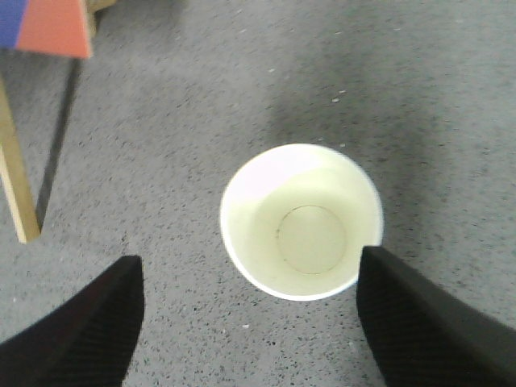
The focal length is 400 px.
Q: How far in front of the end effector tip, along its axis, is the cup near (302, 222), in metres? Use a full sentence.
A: The approach depth from the fingertips to the cup near (302, 222) is about 0.202 metres.
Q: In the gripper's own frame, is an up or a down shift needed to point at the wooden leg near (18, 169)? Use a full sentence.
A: In gripper coordinates, the vertical direction toward the wooden leg near (18, 169) is down.
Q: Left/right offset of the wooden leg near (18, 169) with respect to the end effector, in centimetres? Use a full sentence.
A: The arm's lateral step to align the jaws with the wooden leg near (18, 169) is 19.7 centimetres left.
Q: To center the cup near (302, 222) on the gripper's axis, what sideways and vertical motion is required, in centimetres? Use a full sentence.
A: The alignment correction needed for the cup near (302, 222) in the gripper frame is 4.9 centimetres right and 8.9 centimetres down.
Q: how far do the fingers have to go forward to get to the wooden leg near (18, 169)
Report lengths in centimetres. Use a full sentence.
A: The axial distance from the jaws to the wooden leg near (18, 169) is 22.9 centimetres.
